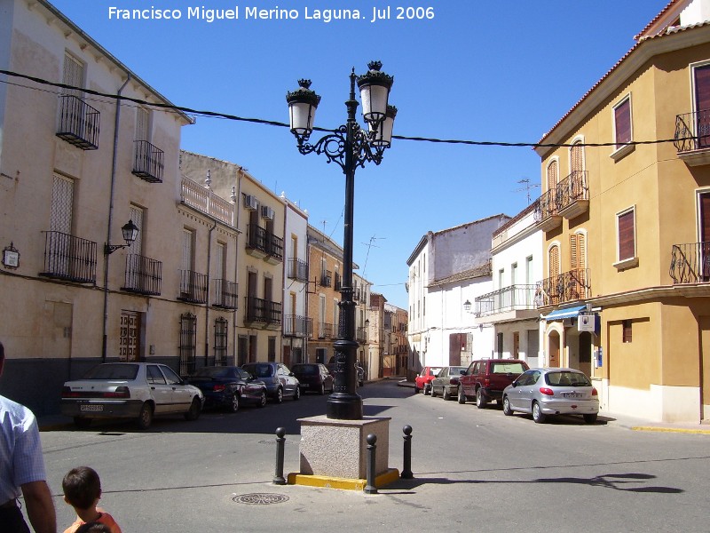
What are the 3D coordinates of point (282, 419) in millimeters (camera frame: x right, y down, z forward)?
(-1861, 3939, 17578)

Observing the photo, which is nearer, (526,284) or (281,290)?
(526,284)

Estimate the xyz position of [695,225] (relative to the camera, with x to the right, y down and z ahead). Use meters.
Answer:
(8.86, -1.07, 17.78)

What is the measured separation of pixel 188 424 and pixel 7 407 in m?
13.6

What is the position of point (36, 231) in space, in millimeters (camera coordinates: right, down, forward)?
(-7749, -854, 16641)

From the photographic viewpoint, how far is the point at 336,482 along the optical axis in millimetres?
8383

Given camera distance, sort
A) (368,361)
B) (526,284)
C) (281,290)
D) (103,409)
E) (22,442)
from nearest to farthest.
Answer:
(22,442) → (103,409) → (526,284) → (281,290) → (368,361)

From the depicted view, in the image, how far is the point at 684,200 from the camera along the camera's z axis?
17938 mm

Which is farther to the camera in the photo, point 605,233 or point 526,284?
point 526,284

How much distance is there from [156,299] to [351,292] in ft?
49.0

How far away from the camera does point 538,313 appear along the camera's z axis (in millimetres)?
27766

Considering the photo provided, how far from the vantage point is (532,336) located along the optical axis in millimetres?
29781

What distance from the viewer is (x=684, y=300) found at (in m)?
17.6

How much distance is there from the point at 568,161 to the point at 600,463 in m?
16.0

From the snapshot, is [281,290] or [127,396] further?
[281,290]

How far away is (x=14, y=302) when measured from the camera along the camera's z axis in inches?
620

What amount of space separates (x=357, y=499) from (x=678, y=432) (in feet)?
36.9

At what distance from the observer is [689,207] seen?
17.9m

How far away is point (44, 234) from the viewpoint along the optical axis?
16.9 metres

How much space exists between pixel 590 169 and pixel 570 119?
2535mm

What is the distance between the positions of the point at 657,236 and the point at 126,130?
15720 millimetres

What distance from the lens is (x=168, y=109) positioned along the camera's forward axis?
24.0 m

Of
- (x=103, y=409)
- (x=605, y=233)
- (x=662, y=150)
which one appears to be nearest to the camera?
(x=103, y=409)
